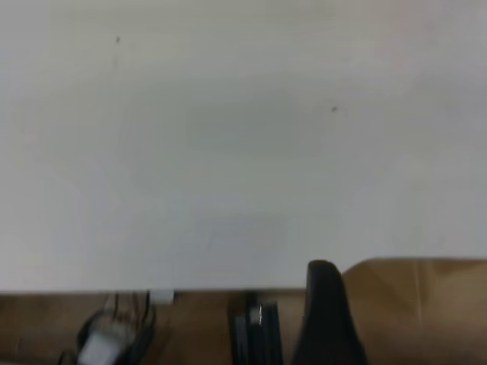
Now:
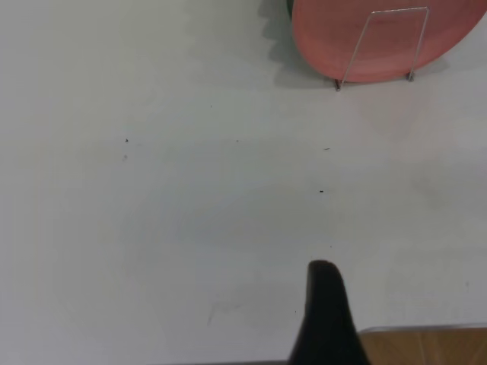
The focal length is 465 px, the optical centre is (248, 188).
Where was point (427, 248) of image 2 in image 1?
[440, 178]
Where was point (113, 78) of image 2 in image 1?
out of view
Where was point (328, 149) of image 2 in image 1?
[342, 64]
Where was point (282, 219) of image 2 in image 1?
[289, 143]
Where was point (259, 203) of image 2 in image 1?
[265, 125]
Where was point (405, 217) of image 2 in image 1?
[421, 143]
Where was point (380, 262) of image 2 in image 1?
[390, 192]
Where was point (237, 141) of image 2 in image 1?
[241, 52]
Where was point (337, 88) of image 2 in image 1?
out of view
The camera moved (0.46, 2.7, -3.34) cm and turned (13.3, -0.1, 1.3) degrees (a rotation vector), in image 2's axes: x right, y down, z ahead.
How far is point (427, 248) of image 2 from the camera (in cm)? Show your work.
Same point in image 1: (440, 178)
Lens distortion: small
With the camera's turn undone = (440, 178) rotated by (-13.3, 0.1, -1.3) degrees = (446, 283)
Parallax in y = 283 − 248 = 35 px
Pixels from centre = 283 − 188 = 95 px
Depth = (focal length × move down − pixels from centre × move ahead) ÷ parallax = (465 × 2.7 − 95 × (-3.34)) ÷ 35 = (1255.5 − (-317.3)) ÷ 35 = 1572.8 ÷ 35 = 44.9 cm
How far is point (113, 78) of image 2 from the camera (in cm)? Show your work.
Same point in image 1: out of view, so can't triangulate
Depth ≈ 54.4 cm
